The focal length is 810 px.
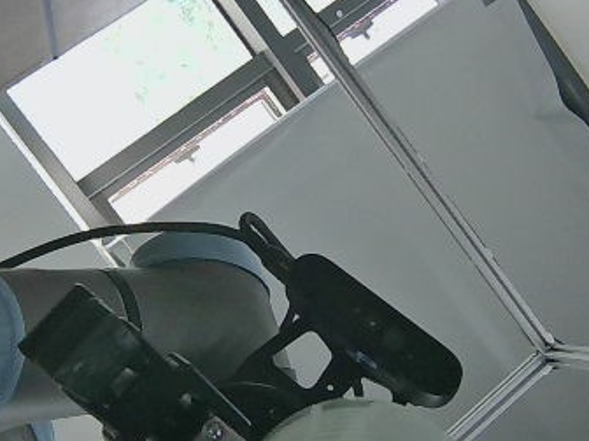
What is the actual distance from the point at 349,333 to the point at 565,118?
8.959ft

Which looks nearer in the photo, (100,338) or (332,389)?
(100,338)

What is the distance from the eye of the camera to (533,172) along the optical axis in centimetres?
283.7

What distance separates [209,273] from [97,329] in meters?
0.230

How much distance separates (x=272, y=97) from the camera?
2.778m

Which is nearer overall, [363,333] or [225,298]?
[363,333]

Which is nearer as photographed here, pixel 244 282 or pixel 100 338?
pixel 100 338

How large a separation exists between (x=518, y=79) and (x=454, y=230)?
161.9 cm

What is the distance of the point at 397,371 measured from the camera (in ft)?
1.105

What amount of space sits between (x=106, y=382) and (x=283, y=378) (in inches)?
5.06

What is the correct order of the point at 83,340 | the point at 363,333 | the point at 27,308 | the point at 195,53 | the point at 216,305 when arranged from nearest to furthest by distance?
the point at 83,340, the point at 363,333, the point at 27,308, the point at 216,305, the point at 195,53

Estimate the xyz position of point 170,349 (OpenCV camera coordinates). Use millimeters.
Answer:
(-66, 68, 431)

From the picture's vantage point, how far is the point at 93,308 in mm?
231

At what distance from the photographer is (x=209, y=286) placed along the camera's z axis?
456 millimetres

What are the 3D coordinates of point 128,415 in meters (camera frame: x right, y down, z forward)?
(-0.050, 0.059, 0.244)

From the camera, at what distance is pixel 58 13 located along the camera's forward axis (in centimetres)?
111.3

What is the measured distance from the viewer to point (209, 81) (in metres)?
2.731

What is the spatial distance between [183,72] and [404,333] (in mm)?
2474

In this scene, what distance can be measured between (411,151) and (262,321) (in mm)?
980

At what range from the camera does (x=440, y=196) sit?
1.411 meters

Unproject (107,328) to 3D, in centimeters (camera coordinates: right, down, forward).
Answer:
(-5.4, 3.1, 23.4)

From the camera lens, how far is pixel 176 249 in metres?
0.466

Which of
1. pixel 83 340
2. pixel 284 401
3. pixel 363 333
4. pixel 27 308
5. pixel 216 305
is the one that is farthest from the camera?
pixel 216 305
